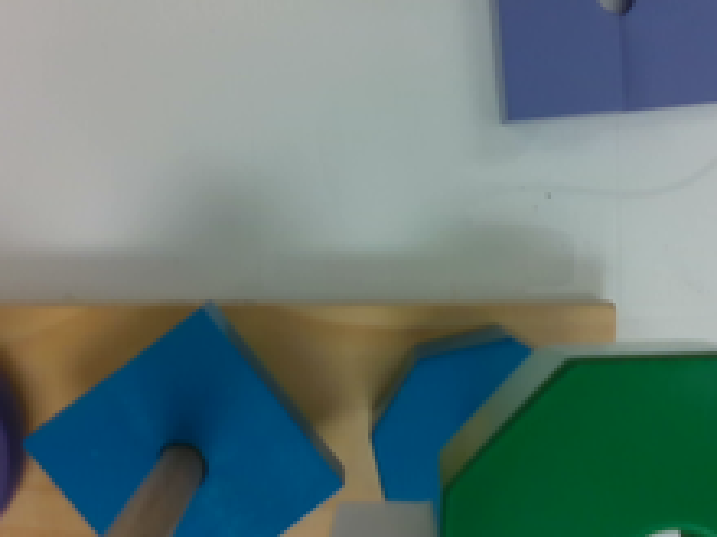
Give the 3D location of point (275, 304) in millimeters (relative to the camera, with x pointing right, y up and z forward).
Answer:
(-28, -12, 333)

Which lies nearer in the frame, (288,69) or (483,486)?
(483,486)

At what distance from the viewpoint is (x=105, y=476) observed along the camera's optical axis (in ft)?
1.00

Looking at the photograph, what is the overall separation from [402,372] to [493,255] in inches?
2.34

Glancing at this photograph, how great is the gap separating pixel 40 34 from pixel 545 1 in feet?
0.56

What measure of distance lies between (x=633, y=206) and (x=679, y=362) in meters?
0.25

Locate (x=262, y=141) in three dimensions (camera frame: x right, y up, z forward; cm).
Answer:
(-3.3, 4.4, 34.8)

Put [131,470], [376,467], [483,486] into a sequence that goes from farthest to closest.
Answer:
[376,467], [131,470], [483,486]

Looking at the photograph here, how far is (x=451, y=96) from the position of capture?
0.34 meters

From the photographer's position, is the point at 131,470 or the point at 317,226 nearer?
the point at 131,470

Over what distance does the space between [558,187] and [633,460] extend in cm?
24.9

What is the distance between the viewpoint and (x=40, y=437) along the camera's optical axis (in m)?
0.31

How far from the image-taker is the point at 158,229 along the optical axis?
351 millimetres

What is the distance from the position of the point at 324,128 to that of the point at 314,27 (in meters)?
0.03

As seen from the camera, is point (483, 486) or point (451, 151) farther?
point (451, 151)

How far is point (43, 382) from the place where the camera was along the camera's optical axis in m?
0.34

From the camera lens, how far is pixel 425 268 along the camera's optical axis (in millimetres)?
350

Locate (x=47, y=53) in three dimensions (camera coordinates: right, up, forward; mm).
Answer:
(-105, 73, 346)

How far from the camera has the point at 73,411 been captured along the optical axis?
303mm

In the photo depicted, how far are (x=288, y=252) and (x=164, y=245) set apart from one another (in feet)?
0.14

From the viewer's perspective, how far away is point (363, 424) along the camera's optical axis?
0.34 m

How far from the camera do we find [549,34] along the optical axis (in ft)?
1.07

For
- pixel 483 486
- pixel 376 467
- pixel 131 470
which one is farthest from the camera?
pixel 376 467
